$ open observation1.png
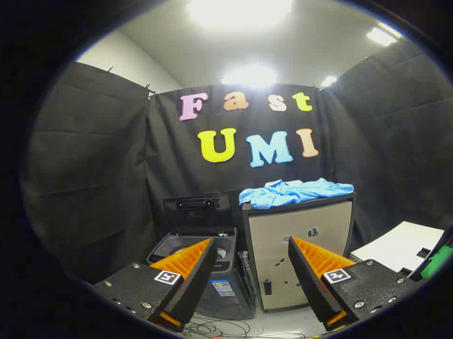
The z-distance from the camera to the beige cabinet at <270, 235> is 45 centimeters.
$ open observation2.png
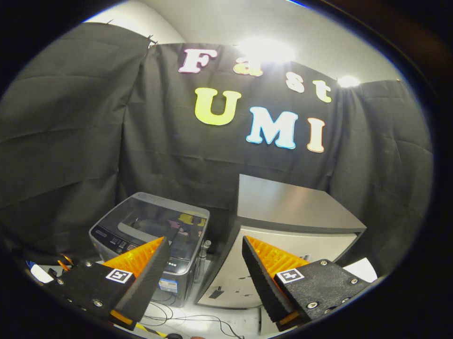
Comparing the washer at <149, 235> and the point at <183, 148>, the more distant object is the point at <183, 148>.
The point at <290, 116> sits 92 centimeters from the camera.
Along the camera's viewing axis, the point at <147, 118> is 81 centimeters out.
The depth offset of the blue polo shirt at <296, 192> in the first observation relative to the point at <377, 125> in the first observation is -22 centimeters.
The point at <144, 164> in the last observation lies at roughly 86 centimeters from the camera.
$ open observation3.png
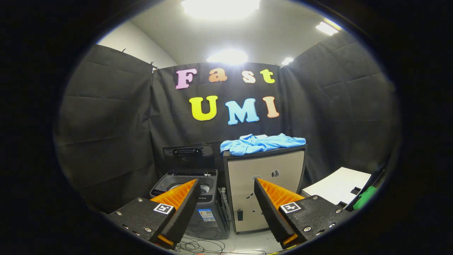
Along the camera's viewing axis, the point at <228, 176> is 48 centimeters out.
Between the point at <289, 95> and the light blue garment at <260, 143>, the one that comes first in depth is the light blue garment at <260, 143>.
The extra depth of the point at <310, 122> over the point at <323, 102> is 17 centimeters.
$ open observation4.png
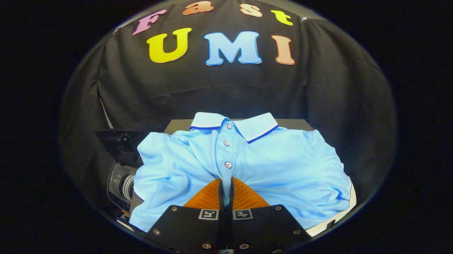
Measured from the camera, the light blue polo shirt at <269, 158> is 17 centimeters away.
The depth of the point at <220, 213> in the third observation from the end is 97 centimeters.
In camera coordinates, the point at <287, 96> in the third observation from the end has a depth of 90 centimeters.
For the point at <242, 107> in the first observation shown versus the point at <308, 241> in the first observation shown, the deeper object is the point at <242, 107> in the first observation shown.
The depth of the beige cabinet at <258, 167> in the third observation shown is 48 centimeters.
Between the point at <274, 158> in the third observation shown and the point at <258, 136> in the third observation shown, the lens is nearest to the point at <274, 158> in the third observation shown.
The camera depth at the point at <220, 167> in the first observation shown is 129 centimeters.
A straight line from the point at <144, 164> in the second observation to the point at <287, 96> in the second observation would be 109 centimeters long.
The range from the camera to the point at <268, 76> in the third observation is 135 centimeters.
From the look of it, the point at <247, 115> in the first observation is 131 centimeters from the camera.
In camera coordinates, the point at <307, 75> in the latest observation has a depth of 64 centimeters.
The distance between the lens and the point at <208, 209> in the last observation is 7 centimeters.
